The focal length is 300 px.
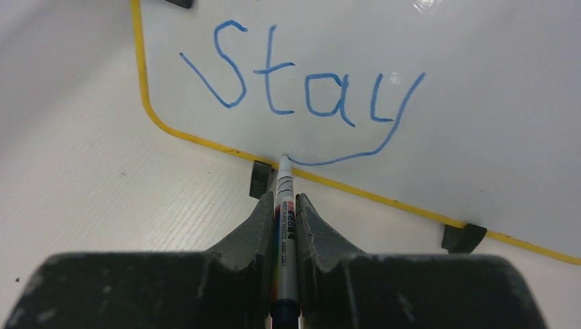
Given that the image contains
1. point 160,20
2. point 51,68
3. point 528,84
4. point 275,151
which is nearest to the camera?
point 528,84

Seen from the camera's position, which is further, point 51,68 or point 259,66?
point 51,68

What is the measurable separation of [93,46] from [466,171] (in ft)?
1.073

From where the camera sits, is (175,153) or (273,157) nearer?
(273,157)

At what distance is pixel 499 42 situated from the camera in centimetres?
14.1

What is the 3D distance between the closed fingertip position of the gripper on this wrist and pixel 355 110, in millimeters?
73

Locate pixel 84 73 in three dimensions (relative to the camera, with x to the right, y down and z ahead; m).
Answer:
(-0.184, -0.083, 0.265)

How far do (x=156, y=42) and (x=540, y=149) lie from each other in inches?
9.32

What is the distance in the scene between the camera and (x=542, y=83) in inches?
5.78

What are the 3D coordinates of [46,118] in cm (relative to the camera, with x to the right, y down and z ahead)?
(-20.9, -4.1, 25.3)

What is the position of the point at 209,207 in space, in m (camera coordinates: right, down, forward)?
(-0.064, 0.034, 0.238)

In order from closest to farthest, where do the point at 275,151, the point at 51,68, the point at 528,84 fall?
1. the point at 528,84
2. the point at 275,151
3. the point at 51,68

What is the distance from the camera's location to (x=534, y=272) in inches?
9.15

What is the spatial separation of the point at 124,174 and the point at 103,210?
0.104 feet

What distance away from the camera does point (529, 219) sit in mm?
199

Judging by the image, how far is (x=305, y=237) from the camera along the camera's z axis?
0.090 metres

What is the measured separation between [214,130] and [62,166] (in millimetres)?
138

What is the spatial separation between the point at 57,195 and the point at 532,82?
12.93 inches

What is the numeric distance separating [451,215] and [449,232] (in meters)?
0.025

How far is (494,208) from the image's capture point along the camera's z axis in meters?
0.200

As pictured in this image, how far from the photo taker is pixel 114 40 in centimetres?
27.4

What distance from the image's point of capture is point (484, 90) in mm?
156

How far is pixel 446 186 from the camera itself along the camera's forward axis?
0.650 feet

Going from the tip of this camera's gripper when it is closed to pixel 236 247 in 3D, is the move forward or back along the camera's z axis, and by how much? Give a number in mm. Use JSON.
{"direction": "back", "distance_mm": 69}

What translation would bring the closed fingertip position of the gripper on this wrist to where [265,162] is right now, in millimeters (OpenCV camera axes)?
(-16, -19, 71)

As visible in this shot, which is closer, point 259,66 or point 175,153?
point 259,66

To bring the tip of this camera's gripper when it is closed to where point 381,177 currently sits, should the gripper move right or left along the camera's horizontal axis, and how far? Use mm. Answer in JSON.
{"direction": "right", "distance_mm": 66}
